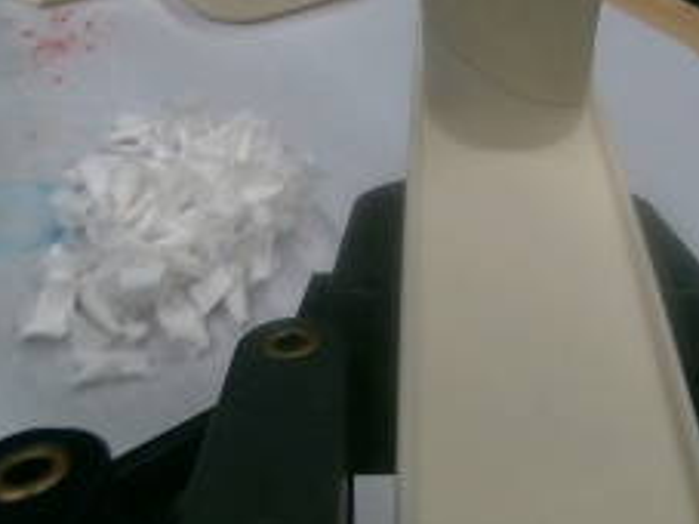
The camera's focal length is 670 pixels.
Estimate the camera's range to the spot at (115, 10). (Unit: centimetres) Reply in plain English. The range from the camera to the spot at (115, 10) is 40.3 cm.
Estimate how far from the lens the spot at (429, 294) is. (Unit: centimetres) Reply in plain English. In this image, the depth of the spot at (429, 294) is roughly 8.0 cm.
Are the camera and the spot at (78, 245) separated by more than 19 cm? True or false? True.
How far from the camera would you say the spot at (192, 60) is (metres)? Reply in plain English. The z-distance from the camera to the spot at (192, 60) is 0.372 m.
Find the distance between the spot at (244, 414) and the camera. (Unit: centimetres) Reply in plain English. From the viewpoint of this photo, the spot at (244, 414) is 6.6 cm away.
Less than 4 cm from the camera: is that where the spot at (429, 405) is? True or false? False.
